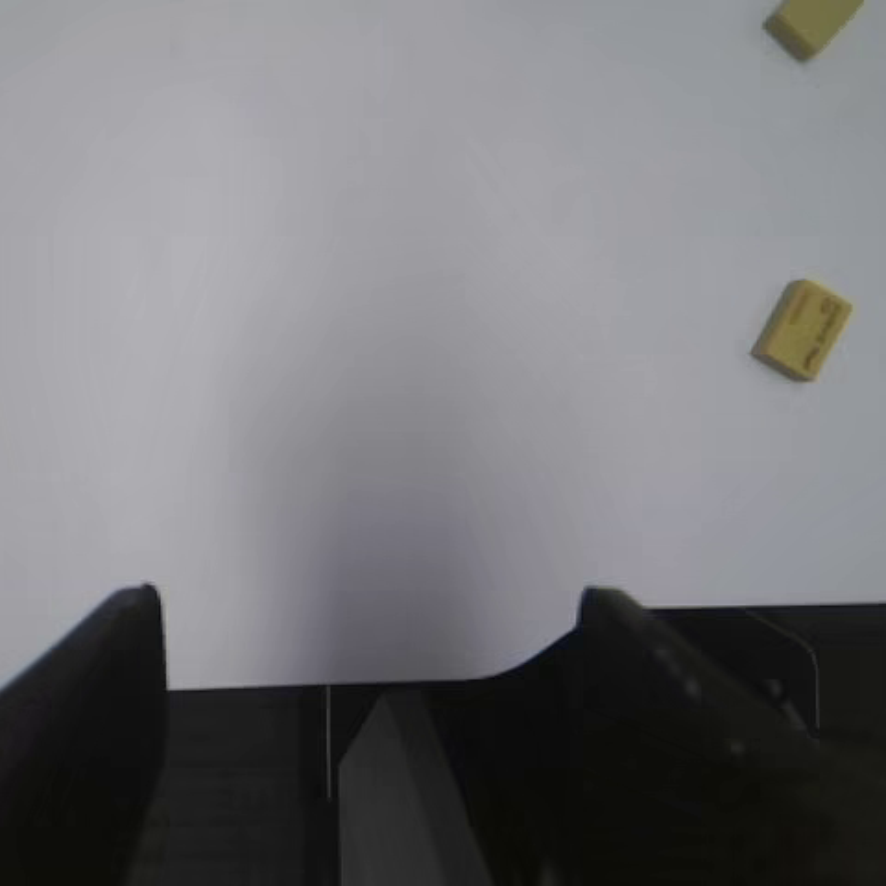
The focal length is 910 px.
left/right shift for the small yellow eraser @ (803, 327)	Right by 160 mm
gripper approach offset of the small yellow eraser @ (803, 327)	216 mm
